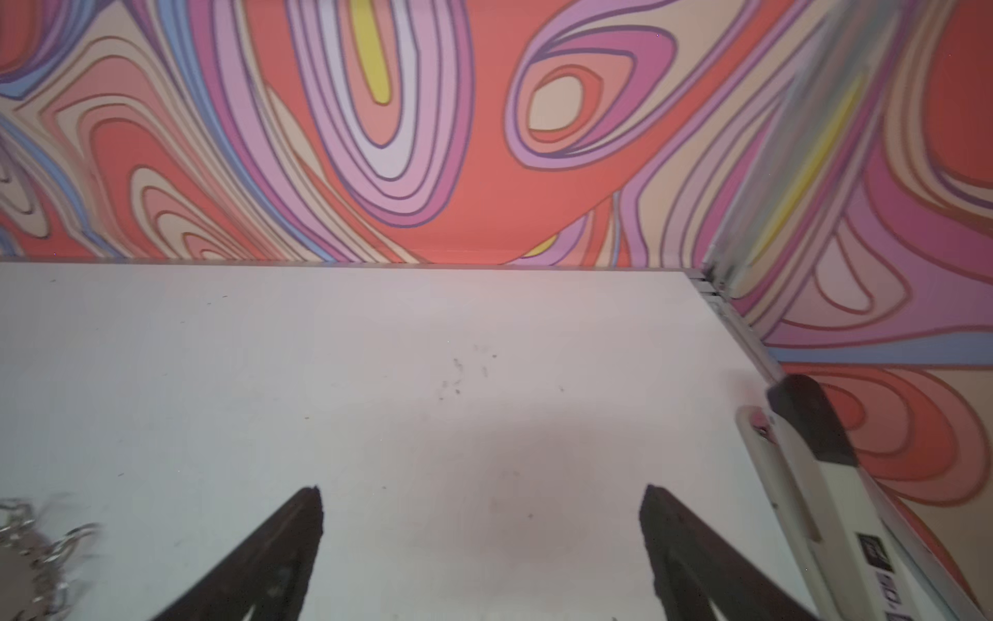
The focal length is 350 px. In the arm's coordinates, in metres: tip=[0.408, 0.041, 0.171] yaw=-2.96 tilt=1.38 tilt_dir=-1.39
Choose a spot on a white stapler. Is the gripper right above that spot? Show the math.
White stapler: pixel (806, 485)
Where the gripper would land: below the picture
Gap right in the picture: about 0.222 m
Gap up in the picture: about 0.076 m
Picture right, in the arm's axes = (cos(yaw), sin(yaw)) = (cos(-2.96), sin(-2.96)) = (-0.984, -0.181)
Picture up, in the arm's axes = (-sin(yaw), cos(yaw)) = (0.181, -0.984)
Move = gap right * picture right + gap up * picture up = 0.222 * (-0.984, -0.181) + 0.076 * (0.181, -0.984) = (-0.205, -0.115) m
Target = tip + move = (0.408, 0.041) + (-0.205, -0.115) = (0.203, -0.074) m
Length of the move = sqrt((-0.205)^2 + (-0.115)^2) = 0.235 m
Lined up (within 0.02 m)? 0.235 >= 0.02, so no
